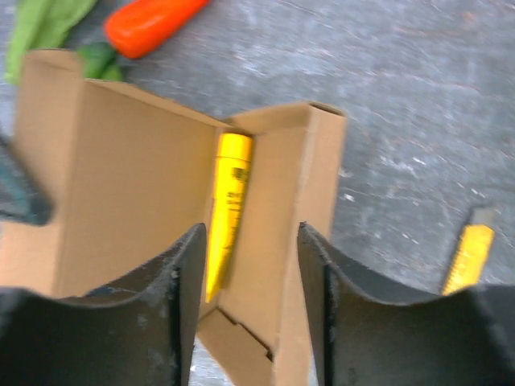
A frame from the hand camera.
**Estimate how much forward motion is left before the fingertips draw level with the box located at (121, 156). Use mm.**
About 74 millimeters.

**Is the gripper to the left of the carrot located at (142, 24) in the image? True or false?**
False.

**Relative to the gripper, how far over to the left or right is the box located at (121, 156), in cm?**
8.8 centimeters to the left.

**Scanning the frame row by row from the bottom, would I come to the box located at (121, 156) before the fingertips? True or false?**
False.

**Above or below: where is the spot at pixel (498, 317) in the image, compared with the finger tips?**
Below.

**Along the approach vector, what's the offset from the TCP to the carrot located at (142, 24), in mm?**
About 249 millimeters.

